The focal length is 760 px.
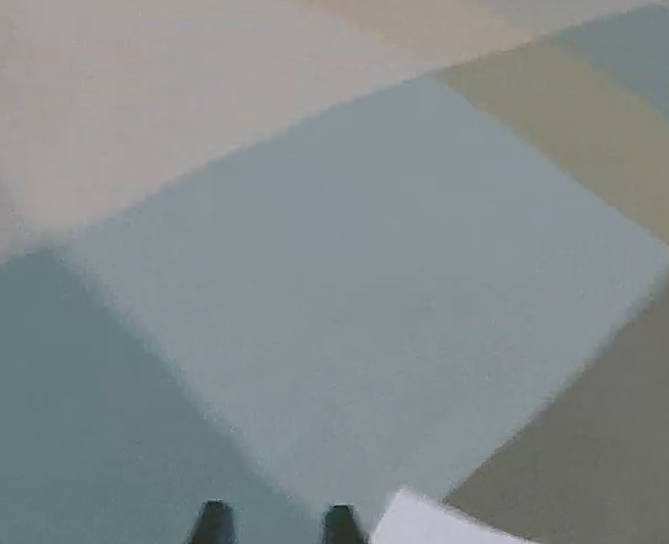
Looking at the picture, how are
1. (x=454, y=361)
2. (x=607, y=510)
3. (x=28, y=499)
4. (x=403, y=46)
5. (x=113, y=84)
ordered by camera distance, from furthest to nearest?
(x=403, y=46) > (x=113, y=84) > (x=454, y=361) > (x=607, y=510) > (x=28, y=499)

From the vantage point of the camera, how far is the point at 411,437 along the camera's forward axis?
0.800ft

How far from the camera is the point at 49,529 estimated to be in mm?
197

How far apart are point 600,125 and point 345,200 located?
0.623 feet

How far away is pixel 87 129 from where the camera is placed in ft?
1.110

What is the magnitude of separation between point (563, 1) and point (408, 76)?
0.767 ft

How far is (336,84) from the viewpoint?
1.314 ft

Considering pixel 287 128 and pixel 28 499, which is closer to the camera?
pixel 28 499

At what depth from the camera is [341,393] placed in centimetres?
25.2

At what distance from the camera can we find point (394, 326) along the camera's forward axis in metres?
0.279

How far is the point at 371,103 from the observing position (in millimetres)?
392

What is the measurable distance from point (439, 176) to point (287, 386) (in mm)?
147

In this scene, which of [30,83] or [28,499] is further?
[30,83]

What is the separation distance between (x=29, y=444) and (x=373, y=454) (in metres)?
0.108

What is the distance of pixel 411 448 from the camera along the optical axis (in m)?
0.241

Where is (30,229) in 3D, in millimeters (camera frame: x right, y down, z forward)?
(-119, -18, 284)

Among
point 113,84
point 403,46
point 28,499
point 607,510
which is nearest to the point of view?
point 28,499

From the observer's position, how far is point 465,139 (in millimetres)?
383

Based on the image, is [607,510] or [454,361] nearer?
[607,510]

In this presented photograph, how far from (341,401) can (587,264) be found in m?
0.143

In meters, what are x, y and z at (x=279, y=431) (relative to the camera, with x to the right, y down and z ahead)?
(-0.017, 0.050, 0.237)

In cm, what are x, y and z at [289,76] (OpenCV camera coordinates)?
(-2.3, -10.5, 40.0)

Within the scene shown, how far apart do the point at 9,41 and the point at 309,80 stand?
172 mm
